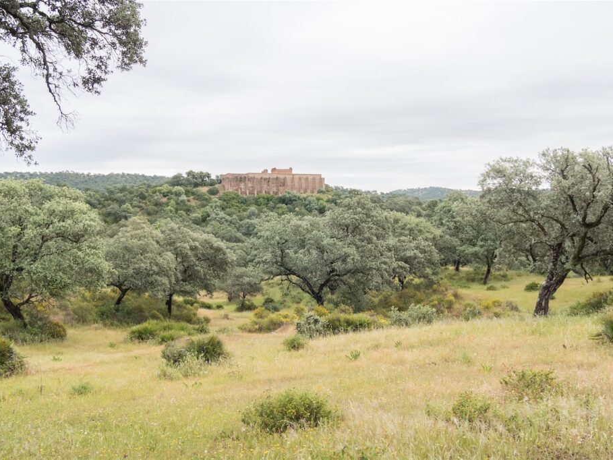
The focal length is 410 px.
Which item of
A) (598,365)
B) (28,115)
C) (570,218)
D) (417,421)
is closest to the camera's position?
(417,421)

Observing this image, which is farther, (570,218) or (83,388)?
(570,218)

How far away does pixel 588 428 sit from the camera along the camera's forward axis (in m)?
4.12

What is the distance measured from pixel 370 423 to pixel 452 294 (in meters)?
33.5

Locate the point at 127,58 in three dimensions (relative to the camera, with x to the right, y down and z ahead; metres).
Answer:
(-2.82, -2.71, 6.48)

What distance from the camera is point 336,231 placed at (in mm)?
32760

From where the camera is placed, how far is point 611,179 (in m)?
15.7

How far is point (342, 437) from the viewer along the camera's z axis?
4698 millimetres

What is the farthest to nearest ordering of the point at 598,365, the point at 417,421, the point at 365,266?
the point at 365,266 → the point at 598,365 → the point at 417,421

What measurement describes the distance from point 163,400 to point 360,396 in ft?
12.2

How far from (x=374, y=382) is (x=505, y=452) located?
3907 mm

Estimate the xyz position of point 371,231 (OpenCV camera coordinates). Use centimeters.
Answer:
(510, 9, 3237)

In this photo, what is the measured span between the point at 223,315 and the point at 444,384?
29.2 metres

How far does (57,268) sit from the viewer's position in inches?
837

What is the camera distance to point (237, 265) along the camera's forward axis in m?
44.1

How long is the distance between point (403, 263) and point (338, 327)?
52.1 feet

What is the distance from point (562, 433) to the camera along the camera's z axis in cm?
411

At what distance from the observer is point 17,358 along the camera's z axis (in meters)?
12.0

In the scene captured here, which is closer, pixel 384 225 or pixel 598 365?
pixel 598 365

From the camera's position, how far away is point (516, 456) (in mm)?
3817

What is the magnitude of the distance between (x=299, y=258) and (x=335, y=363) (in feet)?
67.1

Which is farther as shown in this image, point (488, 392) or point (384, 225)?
point (384, 225)

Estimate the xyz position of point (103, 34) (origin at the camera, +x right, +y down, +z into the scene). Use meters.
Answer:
(-3.08, -2.97, 6.22)
